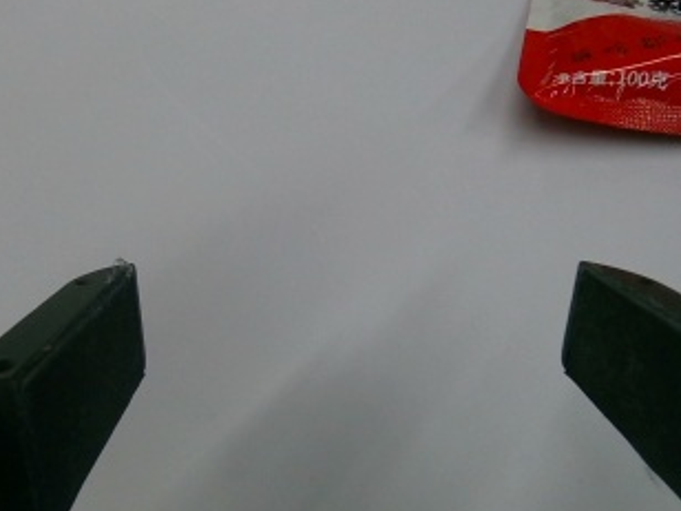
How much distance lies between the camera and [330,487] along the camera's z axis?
0.129 metres

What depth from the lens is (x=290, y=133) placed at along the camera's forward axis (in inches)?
8.16

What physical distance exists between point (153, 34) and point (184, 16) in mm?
22

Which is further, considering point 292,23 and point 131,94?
point 292,23

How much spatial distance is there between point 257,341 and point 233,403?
21mm

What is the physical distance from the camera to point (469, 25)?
0.243 metres

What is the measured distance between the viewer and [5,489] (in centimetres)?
5.9

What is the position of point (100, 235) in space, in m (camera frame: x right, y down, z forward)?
(-0.094, -0.008, 0.181)

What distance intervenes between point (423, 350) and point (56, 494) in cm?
10.8

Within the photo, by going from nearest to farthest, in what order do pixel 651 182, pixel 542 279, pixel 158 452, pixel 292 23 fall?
pixel 158 452
pixel 542 279
pixel 651 182
pixel 292 23

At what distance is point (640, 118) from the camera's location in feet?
0.604

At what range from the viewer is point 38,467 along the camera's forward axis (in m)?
0.060

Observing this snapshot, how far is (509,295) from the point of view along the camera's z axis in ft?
0.521

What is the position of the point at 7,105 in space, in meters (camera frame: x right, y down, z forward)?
(-0.171, -0.077, 0.232)

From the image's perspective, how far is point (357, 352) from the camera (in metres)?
0.150

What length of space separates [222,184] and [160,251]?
0.037m

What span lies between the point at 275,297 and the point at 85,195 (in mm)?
99

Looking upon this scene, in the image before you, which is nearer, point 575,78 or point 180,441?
point 180,441

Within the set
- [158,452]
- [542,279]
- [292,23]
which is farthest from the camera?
[292,23]

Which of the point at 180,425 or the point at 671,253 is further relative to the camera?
the point at 671,253

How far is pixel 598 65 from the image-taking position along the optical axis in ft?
0.616

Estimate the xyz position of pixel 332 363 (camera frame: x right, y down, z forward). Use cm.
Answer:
(-0.3, 3.3, 14.8)
